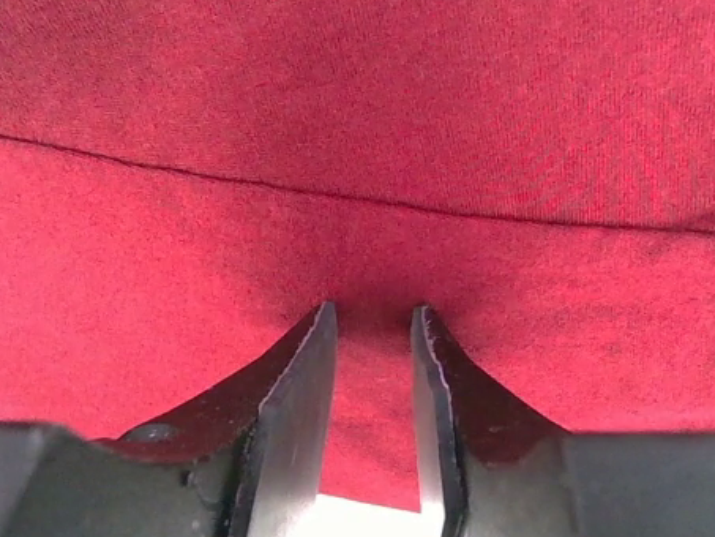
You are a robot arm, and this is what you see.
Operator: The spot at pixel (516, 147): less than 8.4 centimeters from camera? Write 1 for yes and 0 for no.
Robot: 0
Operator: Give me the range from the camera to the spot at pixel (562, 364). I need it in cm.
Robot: ~14.6 centimeters
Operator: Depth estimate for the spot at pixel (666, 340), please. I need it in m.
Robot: ~0.139 meters
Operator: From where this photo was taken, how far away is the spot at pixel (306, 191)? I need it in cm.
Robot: ~13.0 centimeters
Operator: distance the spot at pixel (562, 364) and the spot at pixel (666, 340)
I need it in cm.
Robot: ~2.4 centimeters
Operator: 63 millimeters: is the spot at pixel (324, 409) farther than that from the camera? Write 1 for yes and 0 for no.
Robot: 1
